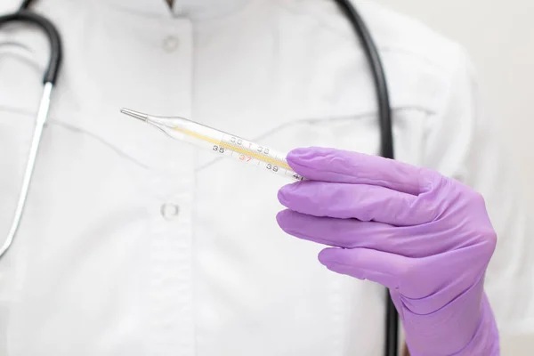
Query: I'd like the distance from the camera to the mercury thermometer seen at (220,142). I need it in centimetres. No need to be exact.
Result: approx. 40 cm
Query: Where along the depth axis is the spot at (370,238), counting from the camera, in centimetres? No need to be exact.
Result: approx. 42 cm
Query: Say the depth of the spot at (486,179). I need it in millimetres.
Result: approx. 501 mm
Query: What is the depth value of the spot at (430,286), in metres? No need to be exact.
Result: approx. 0.42 m
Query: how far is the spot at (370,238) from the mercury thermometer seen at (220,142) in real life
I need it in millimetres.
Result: approx. 88 mm
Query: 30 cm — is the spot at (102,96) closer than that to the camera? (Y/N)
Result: N
